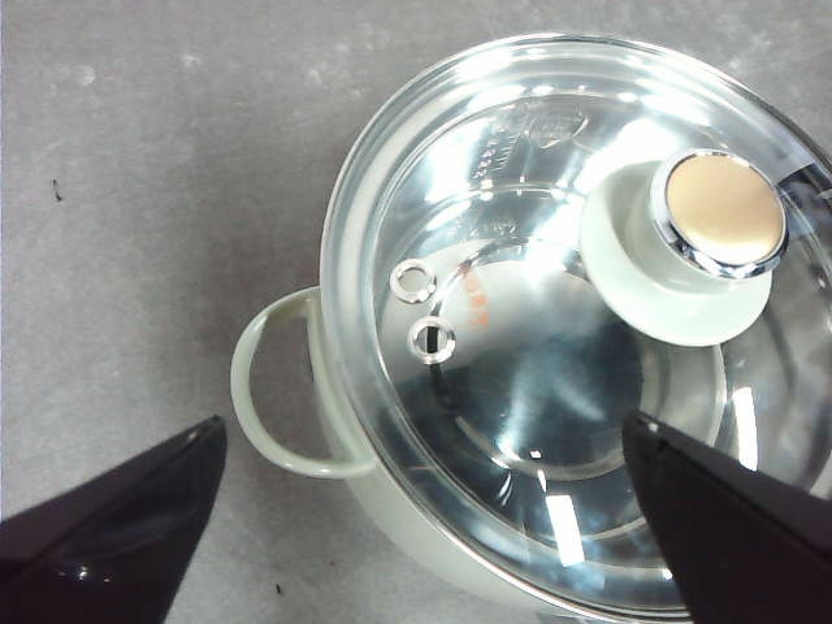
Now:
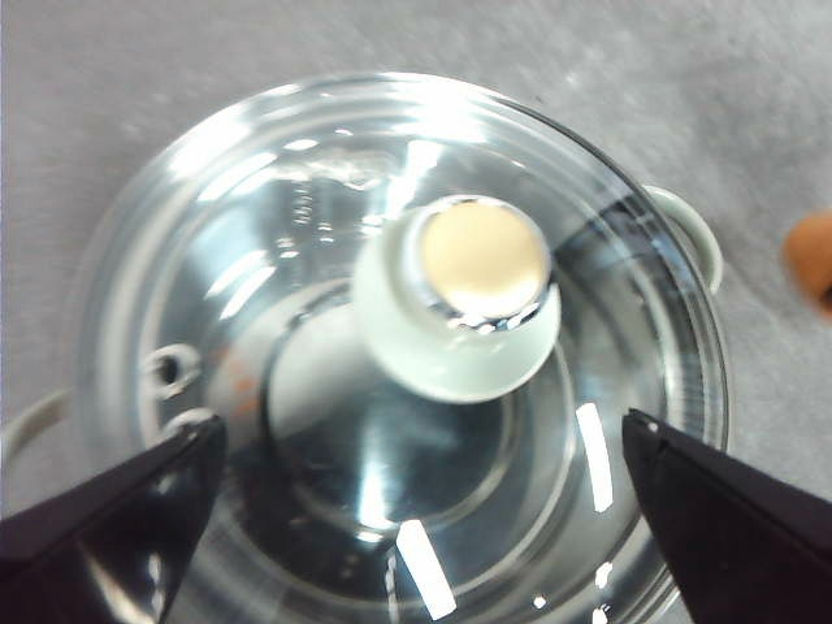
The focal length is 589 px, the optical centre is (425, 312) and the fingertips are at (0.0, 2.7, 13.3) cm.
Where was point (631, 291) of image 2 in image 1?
[808, 273]
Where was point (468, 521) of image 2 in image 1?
[592, 483]
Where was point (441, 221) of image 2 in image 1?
[690, 169]
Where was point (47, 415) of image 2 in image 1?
[286, 308]
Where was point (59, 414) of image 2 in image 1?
[297, 307]
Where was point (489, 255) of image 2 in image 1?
[731, 206]
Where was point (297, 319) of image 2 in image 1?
[469, 263]
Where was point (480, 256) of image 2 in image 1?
[723, 206]
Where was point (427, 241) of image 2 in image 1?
[676, 183]
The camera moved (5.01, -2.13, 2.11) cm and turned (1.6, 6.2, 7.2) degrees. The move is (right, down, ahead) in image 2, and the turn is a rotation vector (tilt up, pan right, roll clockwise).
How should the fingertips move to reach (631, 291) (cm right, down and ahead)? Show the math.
In image 1: (808, 273)
Lens distortion: small
With the camera's turn undone = (808, 273) rotated by (-1.6, -6.2, -7.2) degrees = (716, 250)
Shift in x = 716 − 631 = 85 px
Pixels from centre = 716 − 425 = 291 px
Depth = (focal length × move right − pixels from centre × move ahead) ÷ shift = (589 × 5.01 − 291 × 2.11) ÷ 85 = (2950.89 − 614.01) ÷ 85 = 2336.88 ÷ 85 = 27.5 cm
Right of the camera = (x − centre x) × depth ÷ focal length = (631 − 425) × 27.5 ÷ 589 = 9.6 cm
Down from the camera = (y − centre y) × depth ÷ focal length = (291 − 312) × 27.5 ÷ 589 = -1.0 cm
From the fingertips = (right, down, depth) − fingertips = (9.6, -1.0, 27.5) − (0.0, 2.7, 13.3) = (9.6, -3.7, 14.2) cm
Between the fingers? no
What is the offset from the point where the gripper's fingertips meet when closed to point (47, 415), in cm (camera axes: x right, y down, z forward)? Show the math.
In image 1: (286, 308)
Lens distortion: small
With the camera's turn undone = (286, 308) rotated by (-1.6, -6.2, -7.2) degrees = (218, 347)
Shift in x = 218 − 47 = 171 px
Pixels from centre = 218 − 425 = -207 px
Depth = (focal length × move right − pixels from centre × move ahead) ÷ shift = (589 × 5.01 − (-207) × 2.11) ÷ 171 = (2950.89 − (-436.77)) ÷ 171 = 3387.66 ÷ 171 = 19.8 cm
Right of the camera = (x − centre x) × depth ÷ focal length = (47 − 425) × 19.8 ÷ 589 = -12.7 cm
Down from the camera = (y − centre y) × depth ÷ focal length = (415 − 312) × 19.8 ÷ 589 = 3.5 cm
From the fingertips = (right, down, depth) − fingertips = (-12.7, 3.5, 19.8) − (0.0, 2.7, 13.3) = (-12.7, 0.8, 6.5) cm
Between the fingers? no
